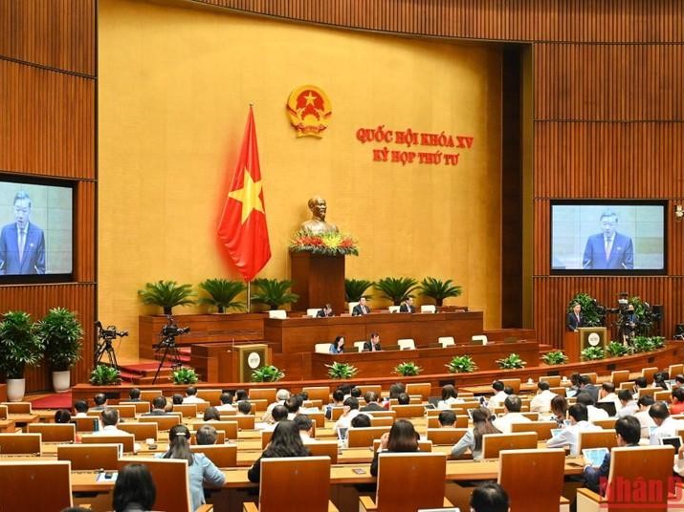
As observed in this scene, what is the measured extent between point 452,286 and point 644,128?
5376mm

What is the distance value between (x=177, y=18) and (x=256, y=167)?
3197 mm

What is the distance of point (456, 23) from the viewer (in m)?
19.9

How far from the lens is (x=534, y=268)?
1975 centimetres

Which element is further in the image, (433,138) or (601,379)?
(433,138)

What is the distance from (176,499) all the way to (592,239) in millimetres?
16406

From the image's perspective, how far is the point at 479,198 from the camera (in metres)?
21.1

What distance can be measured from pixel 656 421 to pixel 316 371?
26.4ft

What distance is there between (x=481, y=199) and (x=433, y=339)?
568 cm

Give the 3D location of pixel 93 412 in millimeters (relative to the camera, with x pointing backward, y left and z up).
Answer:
(-9529, 2598, -1634)

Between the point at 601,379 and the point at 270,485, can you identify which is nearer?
the point at 270,485

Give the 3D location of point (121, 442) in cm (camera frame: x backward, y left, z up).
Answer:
(-666, 161, -136)

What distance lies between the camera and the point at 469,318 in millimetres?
16970

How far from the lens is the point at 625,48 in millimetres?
20027

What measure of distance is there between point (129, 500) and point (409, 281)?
15.5 m

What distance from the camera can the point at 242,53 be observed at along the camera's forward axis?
1821 cm

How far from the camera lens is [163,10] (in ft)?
56.6

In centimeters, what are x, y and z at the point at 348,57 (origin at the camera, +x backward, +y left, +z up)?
(-1947, -14, 423)

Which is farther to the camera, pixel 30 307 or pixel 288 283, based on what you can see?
pixel 288 283

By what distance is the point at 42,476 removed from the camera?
482 cm

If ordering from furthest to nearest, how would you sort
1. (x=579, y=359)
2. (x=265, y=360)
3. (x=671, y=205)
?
(x=671, y=205) > (x=579, y=359) > (x=265, y=360)

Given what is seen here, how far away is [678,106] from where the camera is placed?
19894mm

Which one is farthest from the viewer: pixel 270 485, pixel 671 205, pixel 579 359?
pixel 671 205
